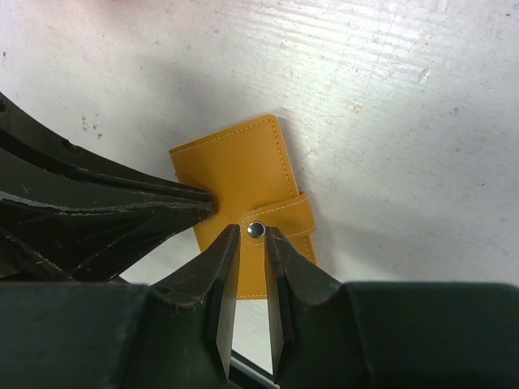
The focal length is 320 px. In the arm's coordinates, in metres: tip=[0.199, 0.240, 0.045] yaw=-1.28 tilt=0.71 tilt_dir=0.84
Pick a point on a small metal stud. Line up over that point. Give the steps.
Small metal stud: at (256, 228)
Where the gripper would land: (274, 214)
Offset right in the image ≈ -0.010 m
Offset up in the image ≈ -0.009 m
Image right, in the arm's axes = (cos(yaw), sin(yaw)) = (cos(-1.28), sin(-1.28)) = (0.287, -0.958)
Image up, in the arm's axes = (-sin(yaw), cos(yaw)) = (0.958, 0.287)
Move = offset right × image right + offset up × image up = -0.010 × (0.287, -0.958) + (-0.009) × (0.958, 0.287) = (-0.011, 0.007) m
Target = tip + move = (0.199, 0.240) + (-0.011, 0.007) = (0.188, 0.247) m
Length of the move = √((-0.011)² + 0.007²) = 0.013 m
Lined up before the move (within 0.02 m)? 0.013 < 0.02, so yes
